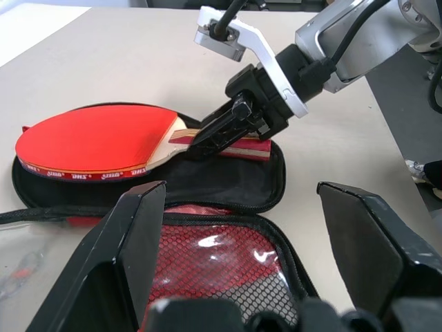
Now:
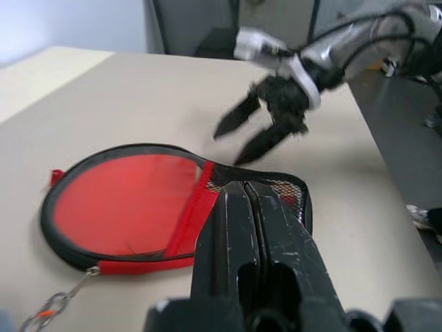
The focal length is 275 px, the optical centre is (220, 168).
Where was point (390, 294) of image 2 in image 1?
hidden
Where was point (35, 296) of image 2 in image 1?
[9, 257]
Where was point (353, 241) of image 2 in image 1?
hidden
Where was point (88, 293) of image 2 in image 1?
[64, 252]
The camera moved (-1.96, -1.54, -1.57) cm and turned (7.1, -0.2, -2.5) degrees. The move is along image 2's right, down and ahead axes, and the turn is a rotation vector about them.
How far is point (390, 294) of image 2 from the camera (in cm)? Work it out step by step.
Same point in image 1: hidden, so can't triangulate
Depth ≈ 22.7 cm
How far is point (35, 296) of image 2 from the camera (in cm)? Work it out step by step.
Same point in image 1: (9, 257)
Lens distortion: small
Corrected for the turn = (9, 257) rotated by (-7.1, 0.2, 2.5) degrees = (-4, 286)
Parallax in x = -4 − 35 = -39 px
Pixels from centre = -4 − 220 = -224 px
Depth = (focal length × move right − pixels from centre × move ahead) ÷ parallax = (275 × (-1.96) − (-224) × (-1.57)) ÷ (-39) = (-539 − 351.68) ÷ (-39) = -890.68 ÷ (-39) = 22.8 cm
